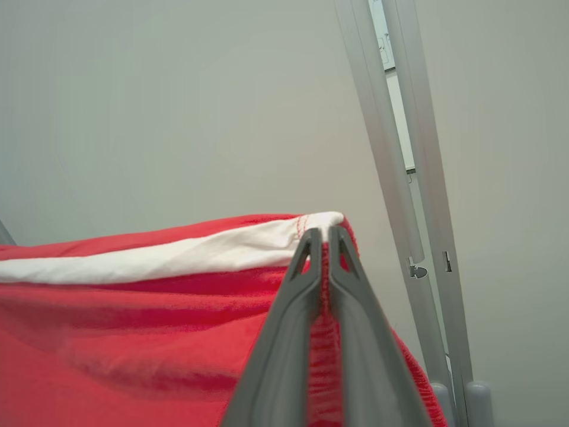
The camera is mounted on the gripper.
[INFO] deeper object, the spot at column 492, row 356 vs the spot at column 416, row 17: The spot at column 492, row 356.
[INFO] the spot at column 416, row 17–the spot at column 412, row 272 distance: 33.5 cm.
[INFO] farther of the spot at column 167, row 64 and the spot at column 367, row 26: The spot at column 167, row 64.
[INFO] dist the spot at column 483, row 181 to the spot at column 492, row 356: 29.0 cm.
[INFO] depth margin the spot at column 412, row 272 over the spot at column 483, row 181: 8.2 cm.
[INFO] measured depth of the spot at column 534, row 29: 27.3 cm.
